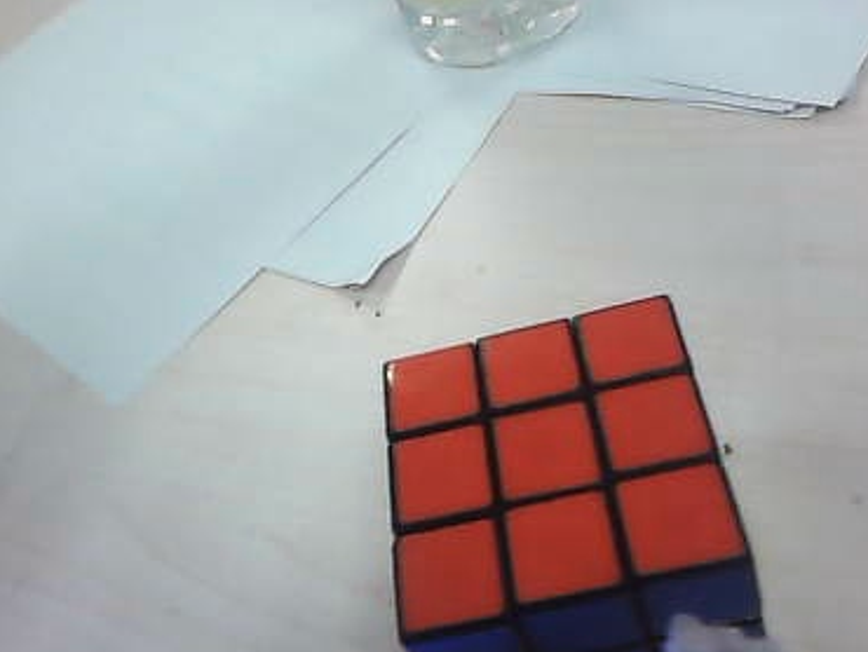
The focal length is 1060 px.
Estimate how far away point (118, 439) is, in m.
0.293
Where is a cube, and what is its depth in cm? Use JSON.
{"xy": [564, 517], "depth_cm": 17.4}
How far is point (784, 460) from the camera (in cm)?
23.3
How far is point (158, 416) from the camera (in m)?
0.295
